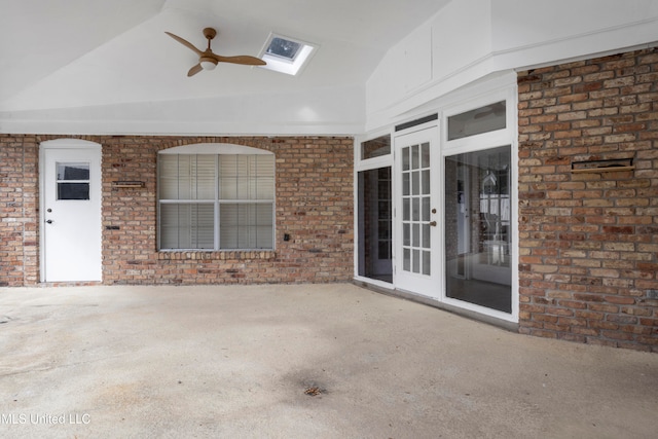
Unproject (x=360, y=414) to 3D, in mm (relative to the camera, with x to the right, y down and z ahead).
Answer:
(171, 1067, 2072)

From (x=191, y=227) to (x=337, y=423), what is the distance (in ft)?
15.3

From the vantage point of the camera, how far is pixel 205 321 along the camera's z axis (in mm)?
3900

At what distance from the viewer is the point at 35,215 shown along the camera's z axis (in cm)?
567

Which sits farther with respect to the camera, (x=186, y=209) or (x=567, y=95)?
(x=186, y=209)

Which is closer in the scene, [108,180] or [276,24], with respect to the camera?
[276,24]

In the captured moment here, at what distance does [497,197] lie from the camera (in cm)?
398

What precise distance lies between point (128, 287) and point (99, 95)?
9.26 ft

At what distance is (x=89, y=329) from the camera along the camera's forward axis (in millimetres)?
3635

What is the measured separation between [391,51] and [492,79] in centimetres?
167

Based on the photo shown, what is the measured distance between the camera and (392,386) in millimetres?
2418

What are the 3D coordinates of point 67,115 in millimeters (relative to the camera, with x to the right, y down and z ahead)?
(-3827, -1519, 5551)

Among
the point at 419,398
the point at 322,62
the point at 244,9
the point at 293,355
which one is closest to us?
the point at 419,398

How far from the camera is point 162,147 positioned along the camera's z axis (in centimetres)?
584

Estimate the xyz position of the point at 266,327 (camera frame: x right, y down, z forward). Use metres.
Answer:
(-0.60, 1.05, 3.69)

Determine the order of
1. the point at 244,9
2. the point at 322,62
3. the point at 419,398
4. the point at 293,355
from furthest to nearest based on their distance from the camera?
the point at 322,62, the point at 244,9, the point at 293,355, the point at 419,398

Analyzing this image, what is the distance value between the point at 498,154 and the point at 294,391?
9.70ft

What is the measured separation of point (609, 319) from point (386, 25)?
145 inches

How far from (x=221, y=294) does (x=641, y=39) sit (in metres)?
5.07

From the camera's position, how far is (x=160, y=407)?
7.06 feet

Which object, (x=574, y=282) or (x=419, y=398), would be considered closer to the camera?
(x=419, y=398)

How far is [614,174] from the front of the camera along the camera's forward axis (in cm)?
307

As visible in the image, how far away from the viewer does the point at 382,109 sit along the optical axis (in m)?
5.18
